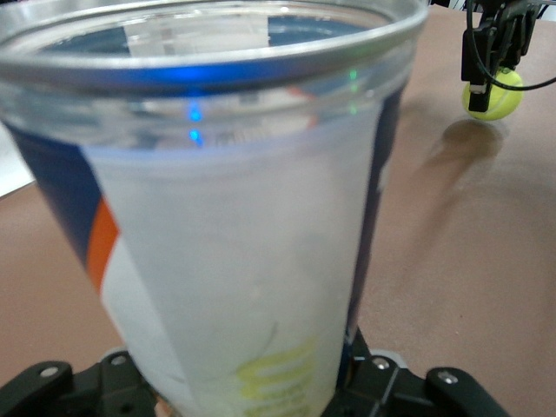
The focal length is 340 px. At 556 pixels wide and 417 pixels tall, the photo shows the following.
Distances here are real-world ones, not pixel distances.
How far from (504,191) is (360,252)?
311mm

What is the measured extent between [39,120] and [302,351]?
0.282 ft

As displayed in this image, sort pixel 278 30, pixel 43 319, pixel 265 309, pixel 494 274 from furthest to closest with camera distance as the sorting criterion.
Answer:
pixel 494 274
pixel 43 319
pixel 278 30
pixel 265 309

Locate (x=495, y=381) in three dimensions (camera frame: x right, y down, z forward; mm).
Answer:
(136, 107, 211)

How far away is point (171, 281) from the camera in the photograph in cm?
7.9

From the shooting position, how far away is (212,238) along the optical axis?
0.246ft

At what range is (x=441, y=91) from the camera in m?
0.55

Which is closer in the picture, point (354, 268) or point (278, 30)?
point (354, 268)

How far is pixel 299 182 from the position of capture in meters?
0.08

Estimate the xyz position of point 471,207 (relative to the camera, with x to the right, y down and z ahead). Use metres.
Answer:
(0.191, -0.005, 0.336)

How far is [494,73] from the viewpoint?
41.5cm

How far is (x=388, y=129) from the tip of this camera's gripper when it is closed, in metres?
0.15

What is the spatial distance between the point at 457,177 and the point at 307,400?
1.114 feet

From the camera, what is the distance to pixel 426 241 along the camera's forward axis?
0.30 m

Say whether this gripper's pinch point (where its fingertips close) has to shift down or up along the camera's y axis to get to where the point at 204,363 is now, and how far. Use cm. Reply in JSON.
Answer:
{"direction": "up", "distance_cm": 2.1}

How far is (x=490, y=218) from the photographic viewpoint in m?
0.32

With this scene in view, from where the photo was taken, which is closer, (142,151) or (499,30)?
(142,151)

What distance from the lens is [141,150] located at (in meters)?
0.07

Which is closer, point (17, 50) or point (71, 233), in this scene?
point (71, 233)

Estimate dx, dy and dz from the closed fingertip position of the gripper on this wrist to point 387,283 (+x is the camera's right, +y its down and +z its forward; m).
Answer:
(0.095, -0.005, 0.105)

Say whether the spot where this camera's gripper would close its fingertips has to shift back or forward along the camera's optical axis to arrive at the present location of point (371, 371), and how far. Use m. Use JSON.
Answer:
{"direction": "back", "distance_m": 0.056}

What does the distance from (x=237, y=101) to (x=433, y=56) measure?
755 millimetres

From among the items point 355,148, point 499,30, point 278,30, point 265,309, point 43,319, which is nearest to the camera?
point 265,309

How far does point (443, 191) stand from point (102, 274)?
0.35 m

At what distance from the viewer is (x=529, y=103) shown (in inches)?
20.11

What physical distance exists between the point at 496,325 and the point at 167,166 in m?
0.26

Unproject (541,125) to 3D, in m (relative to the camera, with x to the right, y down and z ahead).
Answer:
(0.359, -0.119, 0.459)
